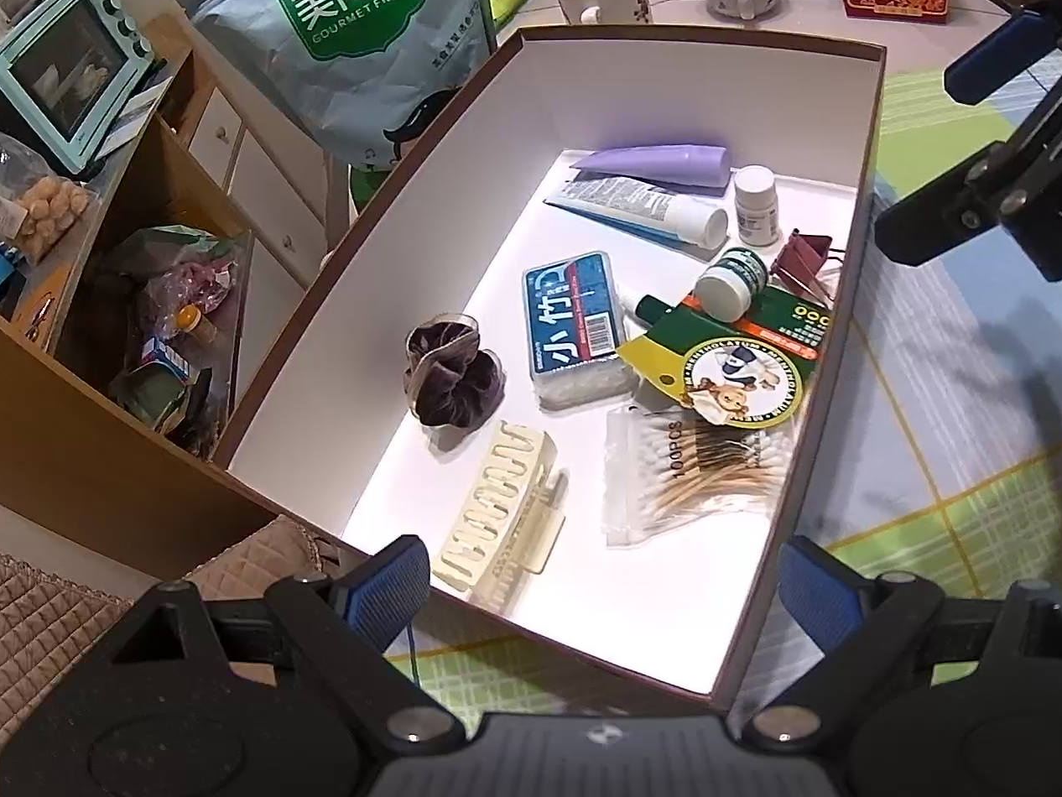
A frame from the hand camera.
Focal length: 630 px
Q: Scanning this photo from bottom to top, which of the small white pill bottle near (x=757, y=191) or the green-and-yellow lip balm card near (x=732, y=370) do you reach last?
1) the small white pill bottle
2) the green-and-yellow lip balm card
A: 1
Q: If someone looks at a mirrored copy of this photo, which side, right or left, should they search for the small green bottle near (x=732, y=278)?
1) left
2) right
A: 1
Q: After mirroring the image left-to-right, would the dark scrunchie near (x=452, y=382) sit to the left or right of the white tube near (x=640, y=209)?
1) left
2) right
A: 2
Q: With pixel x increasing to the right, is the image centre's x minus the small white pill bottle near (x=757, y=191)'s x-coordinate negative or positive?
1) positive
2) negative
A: 2
